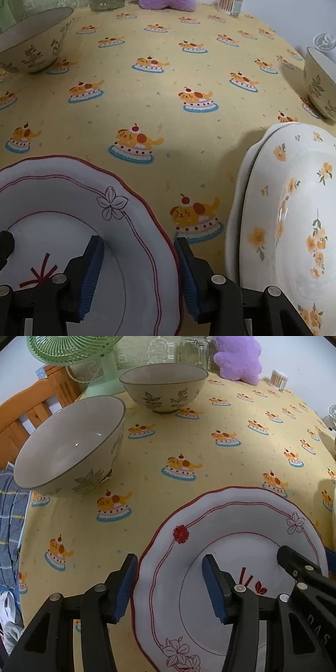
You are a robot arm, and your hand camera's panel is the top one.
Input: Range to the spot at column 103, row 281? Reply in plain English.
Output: 10.4 cm from the camera.
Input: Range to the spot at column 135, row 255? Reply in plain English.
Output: 9.8 cm from the camera.
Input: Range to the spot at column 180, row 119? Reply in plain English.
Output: 17.3 cm from the camera.
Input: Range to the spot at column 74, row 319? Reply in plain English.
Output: 4.9 cm from the camera.
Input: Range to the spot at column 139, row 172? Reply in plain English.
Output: 14.7 cm from the camera.
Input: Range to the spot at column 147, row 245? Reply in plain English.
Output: 9.6 cm from the camera.
